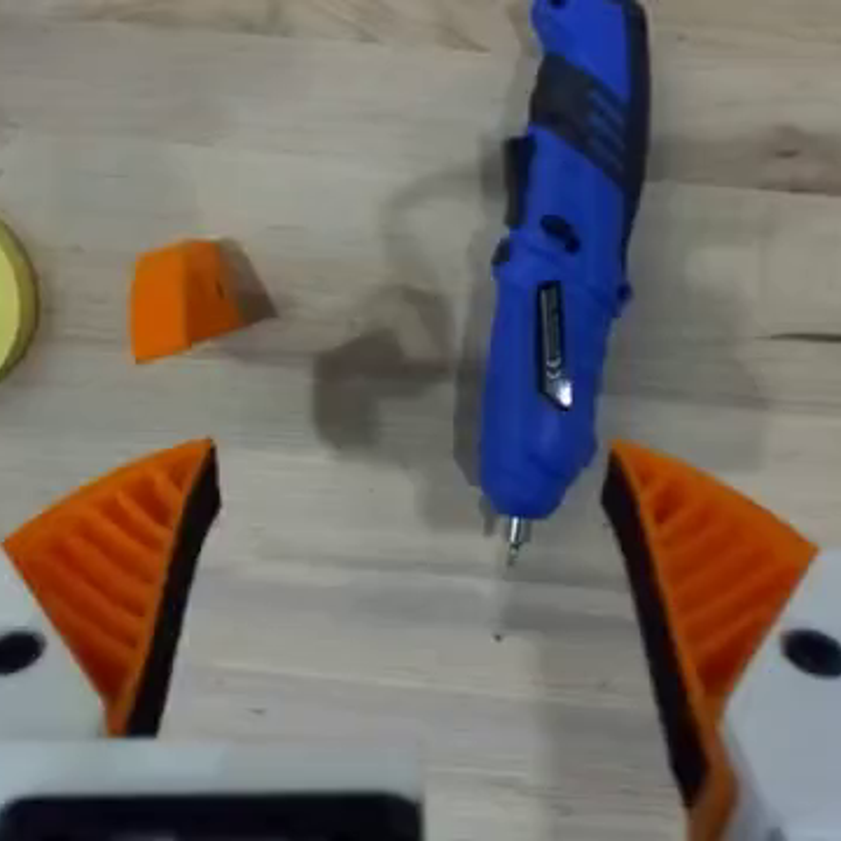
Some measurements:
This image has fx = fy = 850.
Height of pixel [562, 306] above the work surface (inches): 1.7
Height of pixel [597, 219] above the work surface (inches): 1.5
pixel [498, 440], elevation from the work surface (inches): 1.6
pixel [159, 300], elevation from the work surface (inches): 2.9
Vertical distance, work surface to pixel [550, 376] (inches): 1.8
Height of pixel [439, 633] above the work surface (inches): 0.0
